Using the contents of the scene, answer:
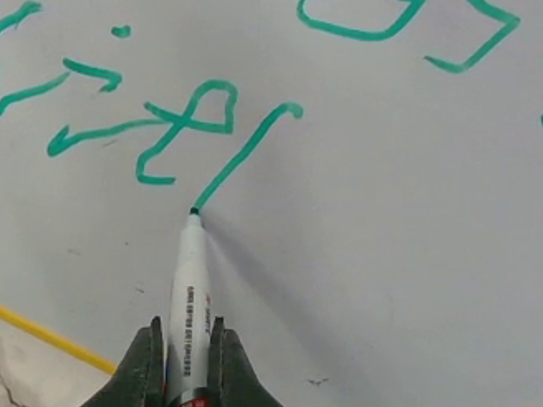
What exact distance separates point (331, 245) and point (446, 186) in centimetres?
3.7

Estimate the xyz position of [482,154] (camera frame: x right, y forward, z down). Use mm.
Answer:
(53, 171, -12)

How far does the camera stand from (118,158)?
19.4 centimetres

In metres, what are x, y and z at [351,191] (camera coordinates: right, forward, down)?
(0.022, 0.184, -0.003)

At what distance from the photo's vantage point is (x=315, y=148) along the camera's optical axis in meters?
0.179

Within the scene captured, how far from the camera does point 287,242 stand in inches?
7.75

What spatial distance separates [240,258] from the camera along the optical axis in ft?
0.669

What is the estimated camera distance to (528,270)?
186mm

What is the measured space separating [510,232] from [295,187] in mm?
59

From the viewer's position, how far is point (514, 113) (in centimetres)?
16.4

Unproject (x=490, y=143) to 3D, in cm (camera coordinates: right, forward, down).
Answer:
(5.5, 16.9, -1.5)

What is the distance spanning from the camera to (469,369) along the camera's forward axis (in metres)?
0.208

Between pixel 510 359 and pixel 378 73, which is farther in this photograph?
pixel 510 359

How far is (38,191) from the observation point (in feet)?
0.680

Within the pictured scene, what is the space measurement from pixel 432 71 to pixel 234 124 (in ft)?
0.174

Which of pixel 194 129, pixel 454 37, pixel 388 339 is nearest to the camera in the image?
pixel 454 37

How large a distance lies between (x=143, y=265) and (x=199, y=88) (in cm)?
6.8

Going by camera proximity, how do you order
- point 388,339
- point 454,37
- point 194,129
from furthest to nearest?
1. point 388,339
2. point 194,129
3. point 454,37

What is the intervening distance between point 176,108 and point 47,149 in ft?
0.153

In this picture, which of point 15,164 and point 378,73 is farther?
point 15,164

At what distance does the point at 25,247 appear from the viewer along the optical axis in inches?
8.73

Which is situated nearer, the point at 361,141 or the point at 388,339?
the point at 361,141
